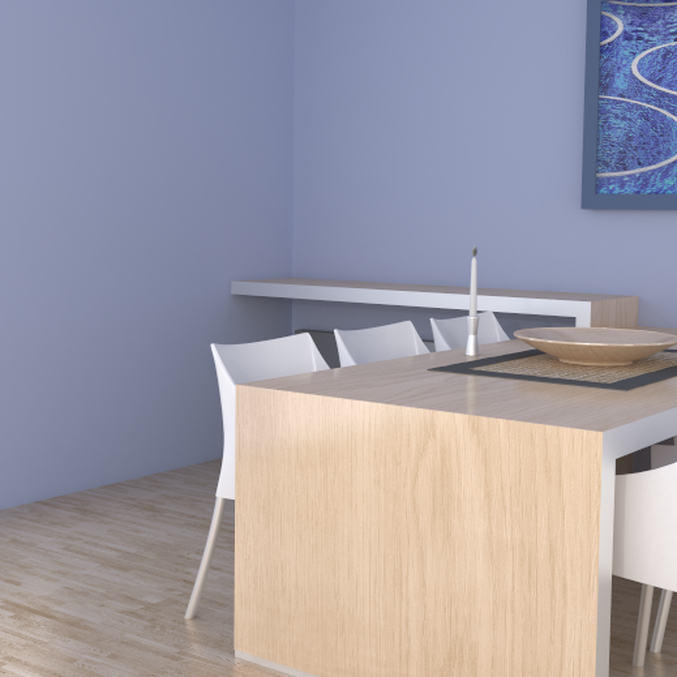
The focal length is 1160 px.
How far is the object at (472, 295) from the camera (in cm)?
364.7
